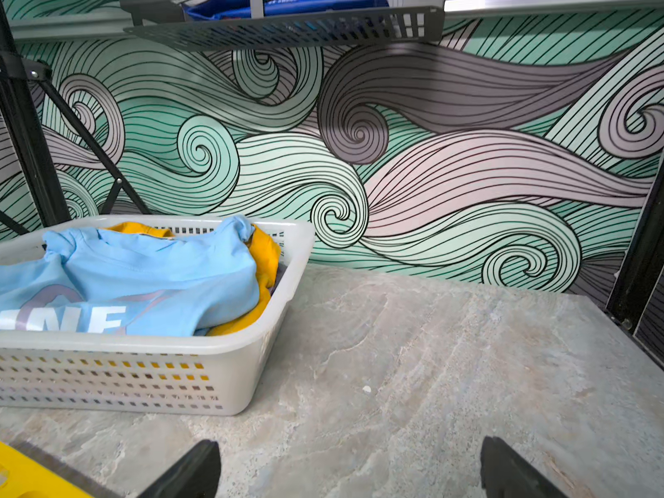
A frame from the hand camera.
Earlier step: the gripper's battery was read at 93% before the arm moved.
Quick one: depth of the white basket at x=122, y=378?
About 23.4 centimetres
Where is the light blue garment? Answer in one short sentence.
It is in the white basket, on top of some yellow fabric.
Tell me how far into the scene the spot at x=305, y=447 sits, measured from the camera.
About 23.9 centimetres
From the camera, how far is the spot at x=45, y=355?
About 22.2 centimetres
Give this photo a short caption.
Clothes basket by a swirl-patterned wall
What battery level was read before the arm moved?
93%
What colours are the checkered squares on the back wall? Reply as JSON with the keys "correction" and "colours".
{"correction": "The wall has swirling wave shapes, not checkered squares.", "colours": ["green", "pink", "grey", "white"]}
